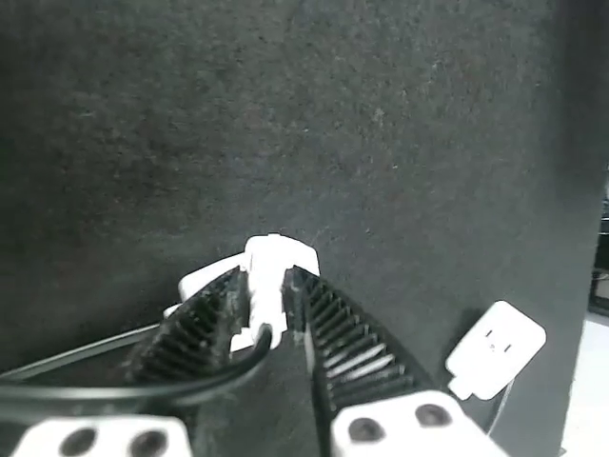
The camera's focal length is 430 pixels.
Lengthwise, the white outlet socket comes in at around 0.06m.
Given the white two-prong plug and the white outlet socket, the farther one from the lens is the white outlet socket.
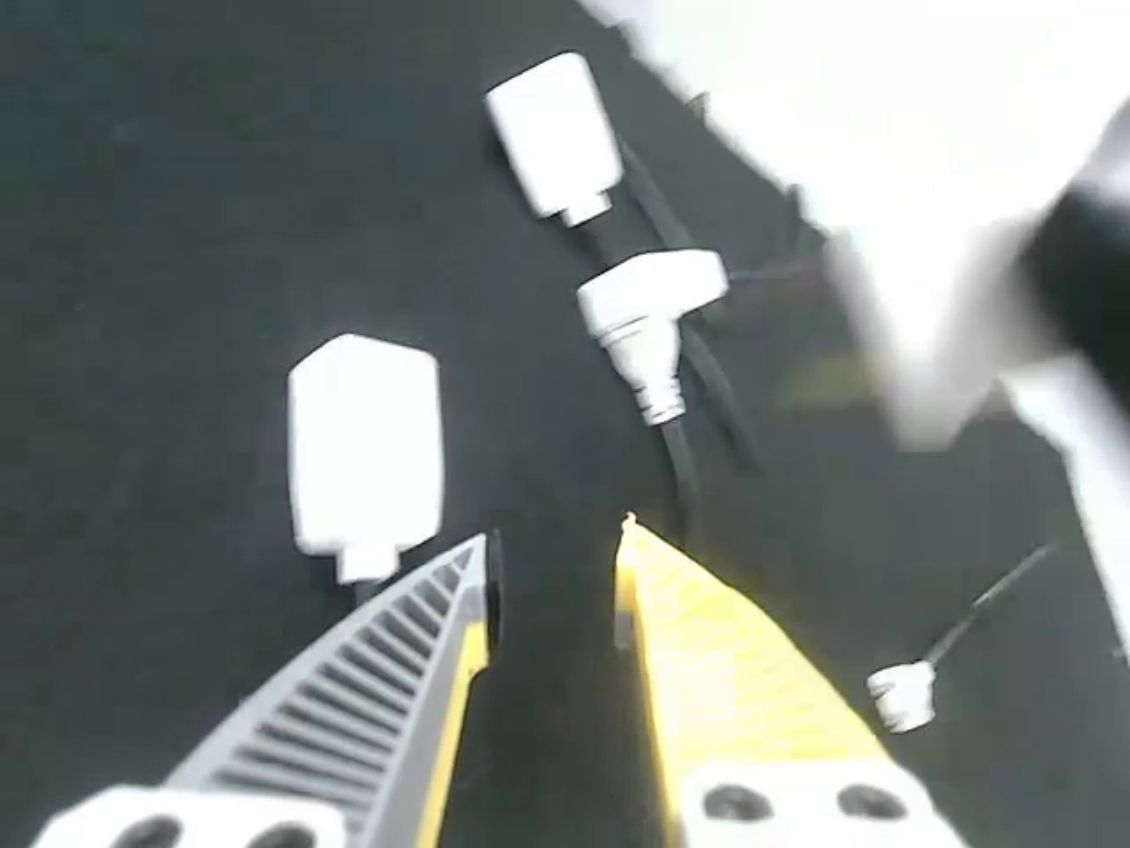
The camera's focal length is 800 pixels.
Lengthwise, the white block comes in at around 0.06m.
